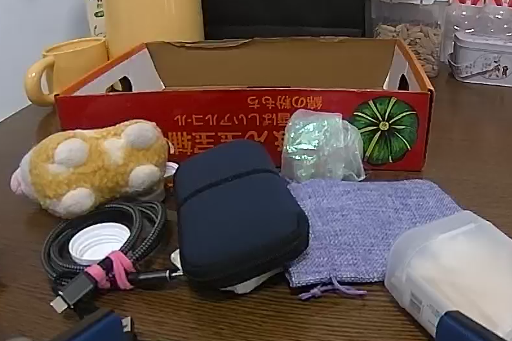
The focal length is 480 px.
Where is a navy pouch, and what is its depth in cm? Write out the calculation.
Pixel: (239, 226)
Endpoints: (177, 233), (292, 194)
Apparent size = √((292 − 177)² + (233 − 194)²) = 121 px
Physical size ≈ 7.0 cm
Depth = focal length × physical size / apparent size = 480 × 7.0 / 121 = 27.8 cm
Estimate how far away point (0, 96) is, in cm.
101.7
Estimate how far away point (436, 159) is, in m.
0.415
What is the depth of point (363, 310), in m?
0.255
